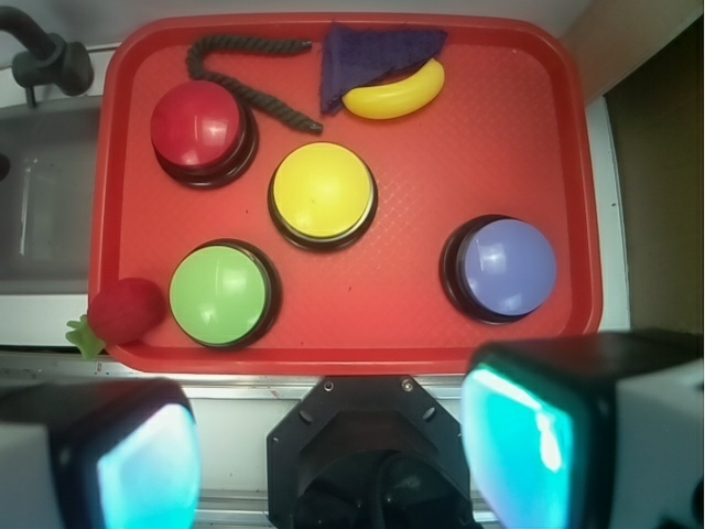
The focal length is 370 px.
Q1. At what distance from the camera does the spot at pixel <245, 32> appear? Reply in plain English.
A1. The distance from the camera to the spot at pixel <245, 32> is 30.5 centimetres.

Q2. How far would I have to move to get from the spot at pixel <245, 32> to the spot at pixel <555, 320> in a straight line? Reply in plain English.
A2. The direct distance between the spot at pixel <245, 32> and the spot at pixel <555, 320> works out to 36.0 centimetres.

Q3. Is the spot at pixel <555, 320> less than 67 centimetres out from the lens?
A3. Yes.

